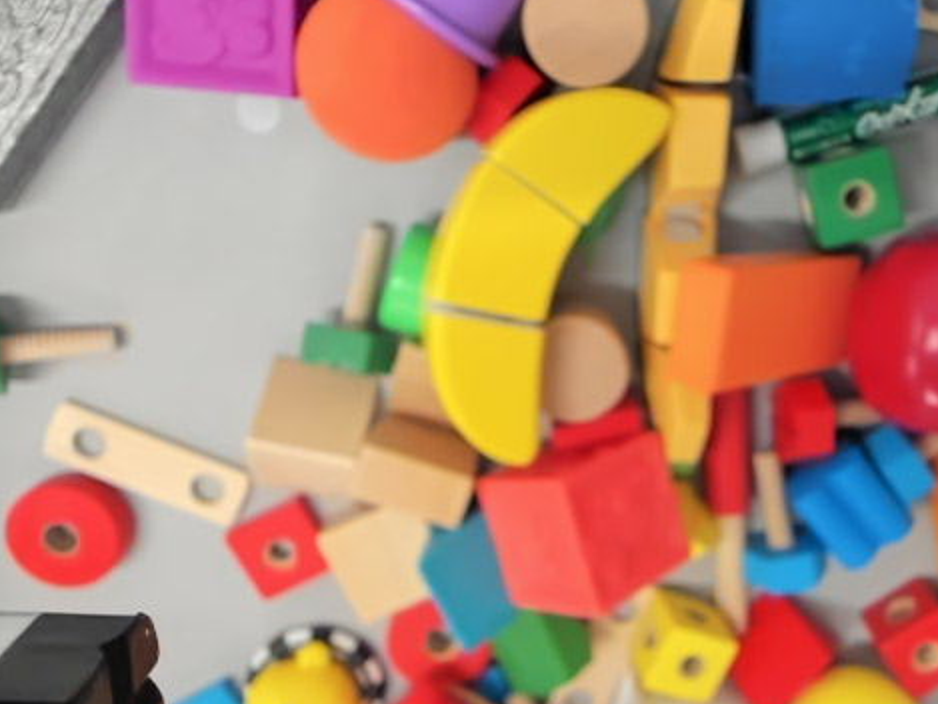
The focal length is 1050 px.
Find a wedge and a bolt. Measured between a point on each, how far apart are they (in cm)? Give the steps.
Wedge: at (759, 319), depth ≈ 36.8 cm
Bolt: at (21, 351), depth ≈ 40.6 cm
Gap across the image ≈ 28.2 cm
Depth gap = 40.6 - 36.8 = 3.8 cm
Distance = sqrt(gap across the image^2 + depth gap^2) = sqrt(28.2^2 + 3.8^2) = 28.5 cm
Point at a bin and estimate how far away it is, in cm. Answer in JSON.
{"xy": [191, 279], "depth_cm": 41.4}
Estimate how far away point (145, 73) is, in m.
0.342
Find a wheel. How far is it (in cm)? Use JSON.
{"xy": [69, 529], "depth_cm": 43.6}
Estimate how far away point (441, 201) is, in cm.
41.1
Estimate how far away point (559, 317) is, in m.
0.384
